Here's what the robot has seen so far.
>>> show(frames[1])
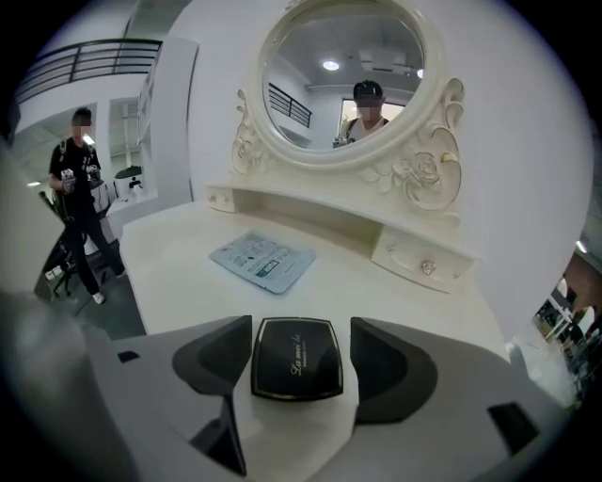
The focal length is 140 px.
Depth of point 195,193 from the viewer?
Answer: 82.5cm
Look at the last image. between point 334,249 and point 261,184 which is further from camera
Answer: Point 261,184
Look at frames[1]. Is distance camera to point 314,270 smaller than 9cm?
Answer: No
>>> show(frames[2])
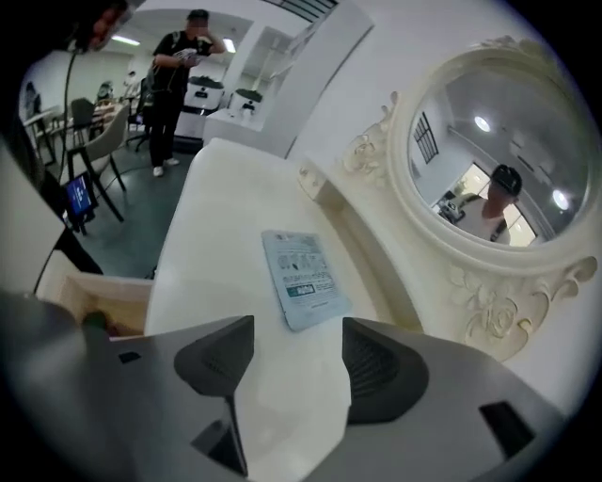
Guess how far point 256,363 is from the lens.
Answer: 10.9cm
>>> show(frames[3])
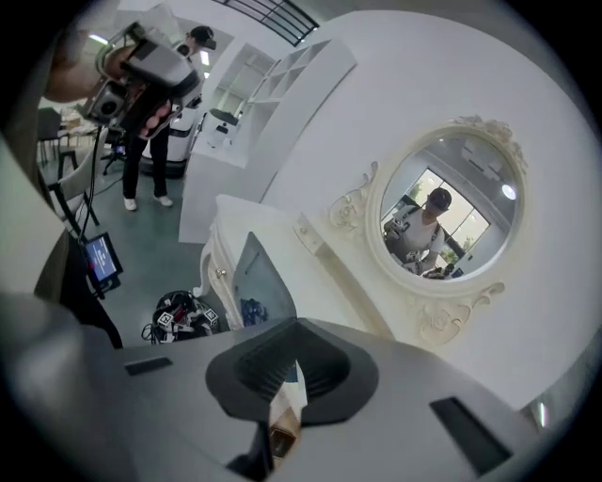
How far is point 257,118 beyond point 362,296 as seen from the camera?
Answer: 43.8cm
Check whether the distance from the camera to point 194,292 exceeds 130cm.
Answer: No
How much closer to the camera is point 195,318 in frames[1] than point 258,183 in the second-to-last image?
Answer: 19.0cm
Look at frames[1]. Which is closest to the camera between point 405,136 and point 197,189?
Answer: Point 405,136
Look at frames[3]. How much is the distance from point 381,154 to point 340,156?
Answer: 20.4cm
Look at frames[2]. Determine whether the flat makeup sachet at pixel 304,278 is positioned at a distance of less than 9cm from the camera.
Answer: No
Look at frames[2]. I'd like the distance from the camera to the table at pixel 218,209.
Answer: 20.2cm
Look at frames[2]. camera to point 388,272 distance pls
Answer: 29.0cm
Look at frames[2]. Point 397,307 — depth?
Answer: 25.3cm
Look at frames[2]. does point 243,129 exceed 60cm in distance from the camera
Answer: Yes
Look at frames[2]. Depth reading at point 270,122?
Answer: 72.7cm
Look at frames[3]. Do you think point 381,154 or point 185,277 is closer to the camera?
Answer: Point 381,154
